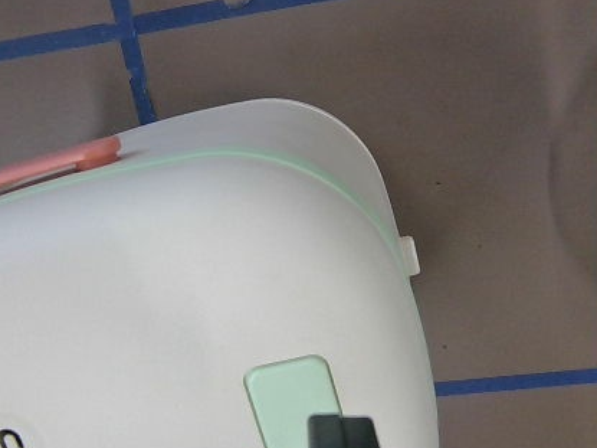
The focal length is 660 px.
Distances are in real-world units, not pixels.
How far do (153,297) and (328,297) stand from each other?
0.165 feet

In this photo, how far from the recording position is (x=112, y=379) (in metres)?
0.200

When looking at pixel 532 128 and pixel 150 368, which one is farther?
pixel 532 128

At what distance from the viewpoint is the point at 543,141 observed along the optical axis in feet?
1.140

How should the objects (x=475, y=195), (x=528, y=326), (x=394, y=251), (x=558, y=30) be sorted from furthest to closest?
(x=528, y=326) → (x=475, y=195) → (x=558, y=30) → (x=394, y=251)

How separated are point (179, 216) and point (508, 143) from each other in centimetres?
21.9

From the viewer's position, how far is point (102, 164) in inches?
8.84

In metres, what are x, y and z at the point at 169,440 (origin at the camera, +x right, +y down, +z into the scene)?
(-0.040, 0.066, 0.206)

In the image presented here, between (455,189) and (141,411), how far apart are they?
0.220 metres

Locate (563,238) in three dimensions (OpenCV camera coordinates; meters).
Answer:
(0.145, 0.008, 0.365)

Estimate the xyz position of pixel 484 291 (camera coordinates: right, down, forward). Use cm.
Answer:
(10.6, 3.9, 38.0)

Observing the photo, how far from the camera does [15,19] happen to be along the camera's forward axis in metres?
0.351

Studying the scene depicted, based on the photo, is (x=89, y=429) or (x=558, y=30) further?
(x=558, y=30)

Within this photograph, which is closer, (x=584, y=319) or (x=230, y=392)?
(x=230, y=392)

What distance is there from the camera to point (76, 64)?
1.168 ft

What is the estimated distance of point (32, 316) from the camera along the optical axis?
0.197 metres

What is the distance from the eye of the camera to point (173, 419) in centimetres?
20.3

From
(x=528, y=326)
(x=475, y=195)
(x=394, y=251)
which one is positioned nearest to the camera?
(x=394, y=251)

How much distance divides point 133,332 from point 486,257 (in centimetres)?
23.5

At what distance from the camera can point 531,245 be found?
36.8 centimetres

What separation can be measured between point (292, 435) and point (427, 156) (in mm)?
197

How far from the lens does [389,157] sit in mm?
358

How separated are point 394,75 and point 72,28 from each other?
17.2 centimetres
